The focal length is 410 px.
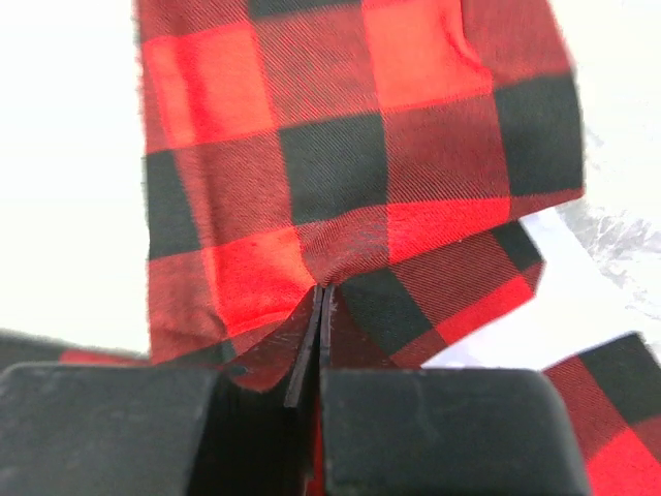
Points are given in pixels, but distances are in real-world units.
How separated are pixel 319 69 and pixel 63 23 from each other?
97 mm

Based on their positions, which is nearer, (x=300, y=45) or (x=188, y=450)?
(x=188, y=450)

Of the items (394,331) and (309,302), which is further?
(394,331)

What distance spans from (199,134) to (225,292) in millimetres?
59

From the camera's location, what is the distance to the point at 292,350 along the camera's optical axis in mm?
86

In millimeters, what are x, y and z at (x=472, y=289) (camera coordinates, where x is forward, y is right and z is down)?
(153, 50, 17)

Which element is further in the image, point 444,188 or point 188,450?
point 444,188

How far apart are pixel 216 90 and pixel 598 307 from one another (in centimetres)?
16.6

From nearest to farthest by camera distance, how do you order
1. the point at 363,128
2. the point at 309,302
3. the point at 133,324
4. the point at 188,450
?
the point at 188,450 < the point at 309,302 < the point at 363,128 < the point at 133,324

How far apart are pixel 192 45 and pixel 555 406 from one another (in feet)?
0.511

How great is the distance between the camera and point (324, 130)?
0.144 metres

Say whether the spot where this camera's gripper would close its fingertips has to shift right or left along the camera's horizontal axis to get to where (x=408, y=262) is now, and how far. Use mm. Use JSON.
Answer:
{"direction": "right", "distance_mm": 31}

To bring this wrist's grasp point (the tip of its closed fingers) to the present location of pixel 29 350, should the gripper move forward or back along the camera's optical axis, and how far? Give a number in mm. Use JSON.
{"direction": "forward", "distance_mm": 20}

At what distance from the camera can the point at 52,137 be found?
0.513ft

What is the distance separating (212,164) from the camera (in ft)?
0.488

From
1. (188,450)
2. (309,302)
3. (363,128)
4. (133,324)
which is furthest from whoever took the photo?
(133,324)

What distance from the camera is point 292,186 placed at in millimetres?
147

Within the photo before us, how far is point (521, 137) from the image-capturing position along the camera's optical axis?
0.460 feet

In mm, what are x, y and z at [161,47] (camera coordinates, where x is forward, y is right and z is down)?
(143, -63, -71)

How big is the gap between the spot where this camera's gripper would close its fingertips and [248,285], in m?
0.029

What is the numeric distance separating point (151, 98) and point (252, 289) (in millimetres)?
79

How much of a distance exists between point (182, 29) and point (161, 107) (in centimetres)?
2.8

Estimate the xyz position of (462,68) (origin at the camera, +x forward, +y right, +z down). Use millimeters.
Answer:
(138, 42, -61)

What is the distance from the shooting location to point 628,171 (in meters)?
0.147

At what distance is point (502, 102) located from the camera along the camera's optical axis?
0.138 metres

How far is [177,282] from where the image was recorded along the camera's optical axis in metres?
0.156

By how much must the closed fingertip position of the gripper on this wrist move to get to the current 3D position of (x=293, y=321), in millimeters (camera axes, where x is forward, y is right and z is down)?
(-44, -6, 1)
